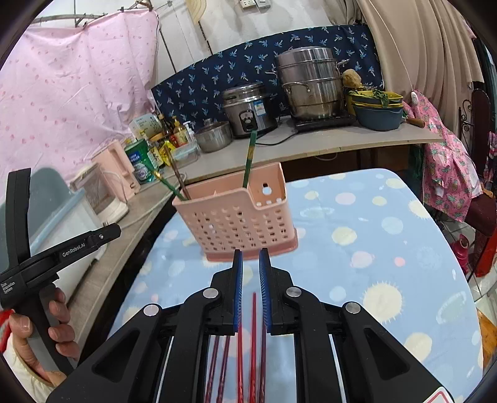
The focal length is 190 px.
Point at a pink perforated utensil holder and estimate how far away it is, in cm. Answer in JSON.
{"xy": [226, 217], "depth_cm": 30.5}
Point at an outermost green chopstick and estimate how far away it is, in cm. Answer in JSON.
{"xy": [251, 150], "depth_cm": 24.5}
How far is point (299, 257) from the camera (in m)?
0.321
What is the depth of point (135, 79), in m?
0.809
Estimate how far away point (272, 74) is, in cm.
90.5
